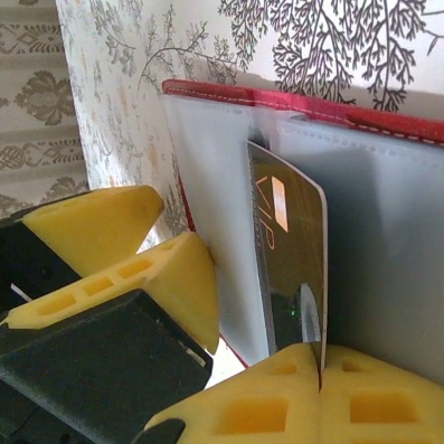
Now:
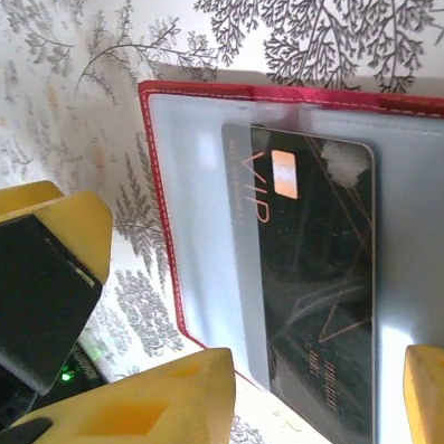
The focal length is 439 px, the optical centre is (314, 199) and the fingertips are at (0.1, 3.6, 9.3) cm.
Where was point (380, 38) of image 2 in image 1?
[374, 46]
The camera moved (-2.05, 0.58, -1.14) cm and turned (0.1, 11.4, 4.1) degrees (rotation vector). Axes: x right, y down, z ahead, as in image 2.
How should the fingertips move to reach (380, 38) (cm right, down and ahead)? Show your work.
Match in image 1: (374, 46)
Lens distortion: small
Corrected for the turn = (374, 46) rotated by (-0.1, -11.4, -4.1) degrees = (275, 47)
Parallax in x = 275 − 380 = -105 px
Pixels from centre = 275 − 314 = -39 px
Depth = (focal length × move right − pixels from centre × move ahead) / parallax = (439 × (-2.05) − (-39) × (-1.14)) / (-105) = (-899.95 − 44.46) / (-105) = -944.41 / (-105) = 9.0 cm
Right of the camera = (x − centre x) × depth / focal length = (380 − 314) × 9.0 / 439 = 1.4 cm
Down from the camera = (y − centre y) × depth / focal length = (38 − 199) × 9.0 / 439 = -3.3 cm
Offset = (right, down, depth) − fingertips = (1.4, -3.3, 9.0) − (0.1, 3.6, 9.3) = (1.3, -6.9, -0.3) cm
Between the fingers? no
